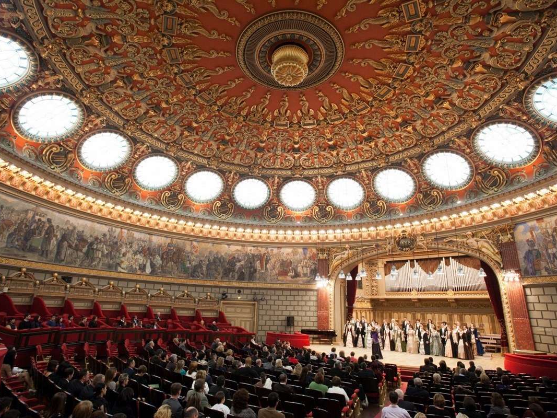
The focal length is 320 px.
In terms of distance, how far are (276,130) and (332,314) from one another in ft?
44.0

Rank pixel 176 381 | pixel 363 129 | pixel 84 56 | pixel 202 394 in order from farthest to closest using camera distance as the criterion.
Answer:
1. pixel 363 129
2. pixel 84 56
3. pixel 176 381
4. pixel 202 394

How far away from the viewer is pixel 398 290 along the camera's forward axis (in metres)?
27.0

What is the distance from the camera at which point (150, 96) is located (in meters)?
16.9

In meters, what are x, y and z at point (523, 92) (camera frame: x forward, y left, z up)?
(14.63, -11.32, 5.37)

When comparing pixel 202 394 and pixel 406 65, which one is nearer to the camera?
pixel 202 394

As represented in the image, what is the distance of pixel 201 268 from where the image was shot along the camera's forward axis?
23.2 m

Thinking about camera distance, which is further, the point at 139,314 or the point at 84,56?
the point at 139,314

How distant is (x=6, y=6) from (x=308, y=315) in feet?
73.3

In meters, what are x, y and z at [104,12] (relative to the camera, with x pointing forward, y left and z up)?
(12.05, 6.56, 7.38)

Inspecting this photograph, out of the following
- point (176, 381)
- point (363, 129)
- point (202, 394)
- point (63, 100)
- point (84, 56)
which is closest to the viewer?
point (202, 394)

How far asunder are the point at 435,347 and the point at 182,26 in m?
20.8

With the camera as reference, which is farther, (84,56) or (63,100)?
(63,100)

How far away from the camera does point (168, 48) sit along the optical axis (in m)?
14.0

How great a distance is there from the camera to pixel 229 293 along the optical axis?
23.4 meters

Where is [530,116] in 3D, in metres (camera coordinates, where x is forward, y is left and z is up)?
(15.42, -12.28, 4.49)

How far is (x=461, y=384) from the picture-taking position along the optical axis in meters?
8.35

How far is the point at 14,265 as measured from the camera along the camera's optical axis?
15.2 meters

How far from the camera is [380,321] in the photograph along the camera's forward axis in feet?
92.2

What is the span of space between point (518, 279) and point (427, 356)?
6.39 meters

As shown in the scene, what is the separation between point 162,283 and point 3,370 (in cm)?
1437

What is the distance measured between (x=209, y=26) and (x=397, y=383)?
51.1 feet

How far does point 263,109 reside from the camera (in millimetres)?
18570
